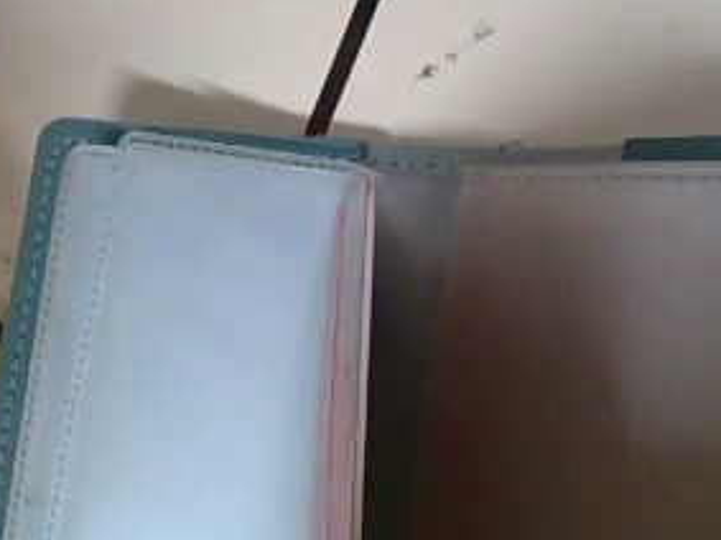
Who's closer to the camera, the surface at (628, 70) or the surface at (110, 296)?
Going with the surface at (628, 70).

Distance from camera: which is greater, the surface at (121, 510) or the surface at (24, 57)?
The surface at (24, 57) is farther.

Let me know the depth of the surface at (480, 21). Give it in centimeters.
Approximately 13.0 centimetres.

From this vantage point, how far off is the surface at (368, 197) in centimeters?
Somewhere near 11.5 centimetres.

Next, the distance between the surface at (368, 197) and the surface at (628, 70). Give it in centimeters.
About 3.4 centimetres, straight-line.

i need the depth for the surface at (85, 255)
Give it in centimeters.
It's roughly 14.7 centimetres from the lens.

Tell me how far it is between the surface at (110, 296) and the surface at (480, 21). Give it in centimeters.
I get 6.4 centimetres.

